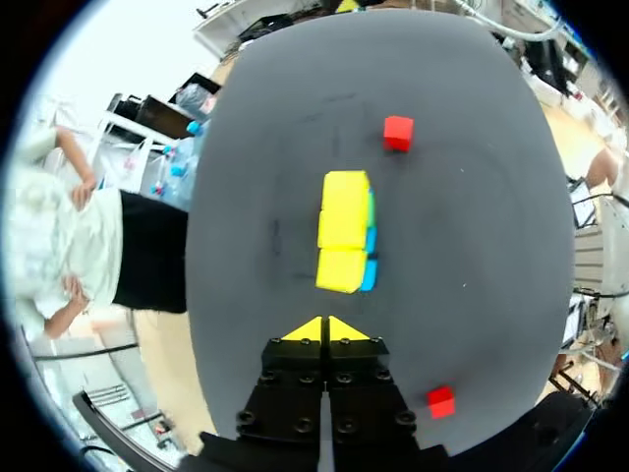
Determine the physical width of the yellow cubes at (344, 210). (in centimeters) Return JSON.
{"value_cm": 3.5}

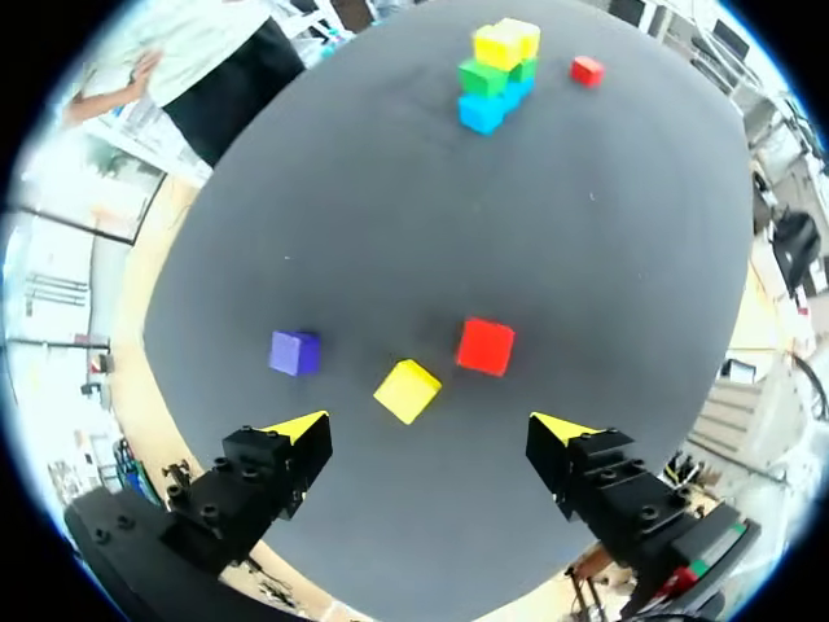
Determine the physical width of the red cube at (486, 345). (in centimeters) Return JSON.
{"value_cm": 3.3}

